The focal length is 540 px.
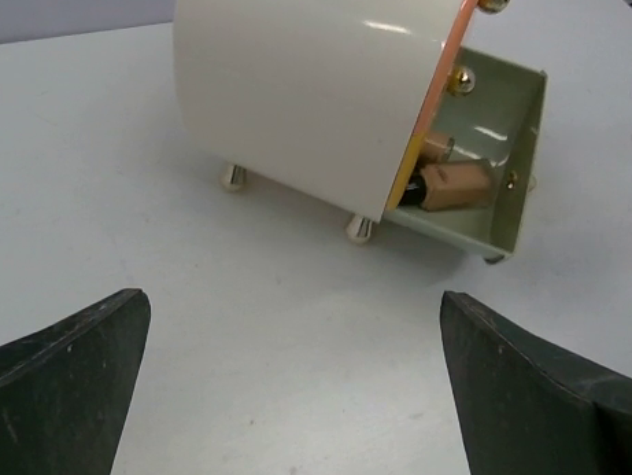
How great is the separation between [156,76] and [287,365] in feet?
1.103

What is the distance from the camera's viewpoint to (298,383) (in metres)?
0.414

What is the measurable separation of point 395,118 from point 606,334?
31.0cm

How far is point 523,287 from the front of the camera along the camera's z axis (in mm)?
488

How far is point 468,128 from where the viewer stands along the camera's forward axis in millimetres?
533

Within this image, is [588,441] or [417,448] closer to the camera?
[588,441]

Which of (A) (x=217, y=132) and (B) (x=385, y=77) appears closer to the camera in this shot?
(B) (x=385, y=77)

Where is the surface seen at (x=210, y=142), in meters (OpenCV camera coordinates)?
(-0.074, -0.067, 0.378)

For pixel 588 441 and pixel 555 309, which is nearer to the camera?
pixel 588 441

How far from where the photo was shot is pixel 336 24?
0.297 metres

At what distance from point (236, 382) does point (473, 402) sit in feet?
1.028

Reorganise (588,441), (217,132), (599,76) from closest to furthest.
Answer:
(588,441) < (217,132) < (599,76)

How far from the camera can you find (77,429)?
10.7cm

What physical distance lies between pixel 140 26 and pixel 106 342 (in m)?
0.561

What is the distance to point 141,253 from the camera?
0.453 meters

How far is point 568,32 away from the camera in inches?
27.57

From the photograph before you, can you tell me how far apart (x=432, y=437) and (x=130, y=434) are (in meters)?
0.222

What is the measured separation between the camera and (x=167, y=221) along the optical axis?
1.551 ft

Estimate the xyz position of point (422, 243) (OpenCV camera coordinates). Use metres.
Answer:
(0.098, 0.006, 0.497)

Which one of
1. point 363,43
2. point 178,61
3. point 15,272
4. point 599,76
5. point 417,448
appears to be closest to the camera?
point 363,43

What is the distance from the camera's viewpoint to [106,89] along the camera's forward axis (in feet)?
1.780

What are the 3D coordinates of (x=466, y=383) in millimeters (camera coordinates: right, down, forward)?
(35, 34, 125)

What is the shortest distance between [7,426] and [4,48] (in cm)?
59.0
